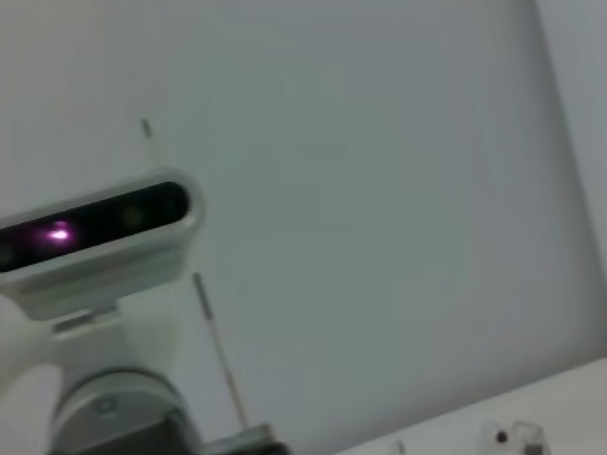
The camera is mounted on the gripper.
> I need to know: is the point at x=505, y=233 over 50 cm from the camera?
Yes
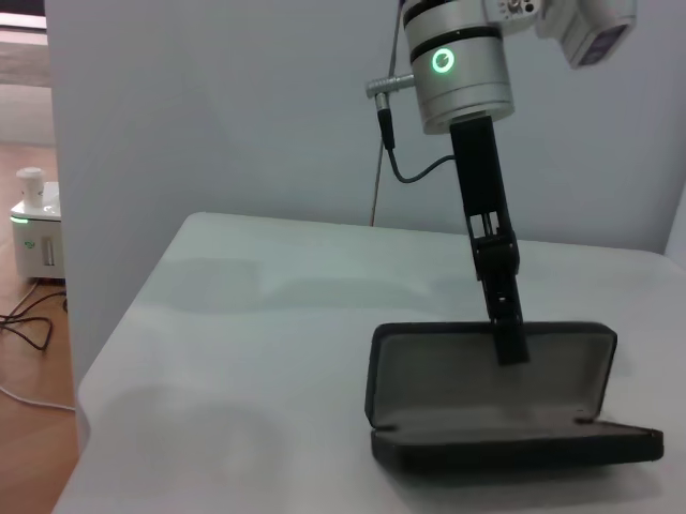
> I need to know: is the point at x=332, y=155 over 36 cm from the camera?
Yes
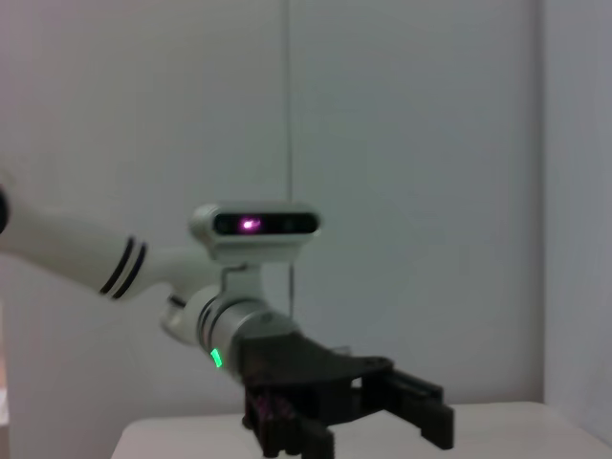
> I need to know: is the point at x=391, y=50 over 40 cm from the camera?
Yes
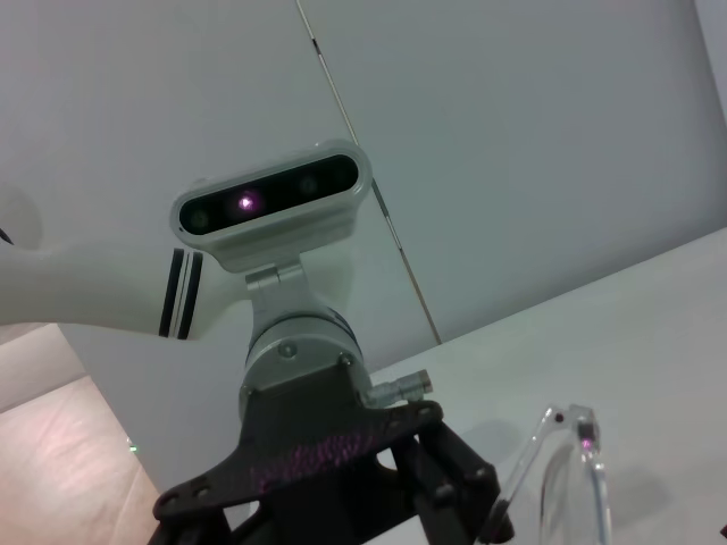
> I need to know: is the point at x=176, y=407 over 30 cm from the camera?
Yes
